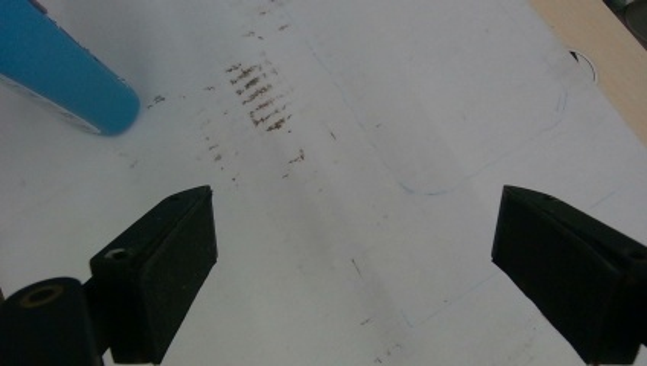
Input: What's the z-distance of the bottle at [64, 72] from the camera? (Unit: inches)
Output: That's 7.6 inches.
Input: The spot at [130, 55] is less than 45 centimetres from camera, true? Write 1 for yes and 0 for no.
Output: 1
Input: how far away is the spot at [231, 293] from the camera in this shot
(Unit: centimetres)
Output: Looks like 24.7 centimetres.
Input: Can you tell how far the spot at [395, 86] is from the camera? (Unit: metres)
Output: The camera is 0.288 metres from the spot at [395, 86].
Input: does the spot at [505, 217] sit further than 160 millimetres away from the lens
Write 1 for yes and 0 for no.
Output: 0
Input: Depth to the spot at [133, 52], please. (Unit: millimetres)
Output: About 290 millimetres.
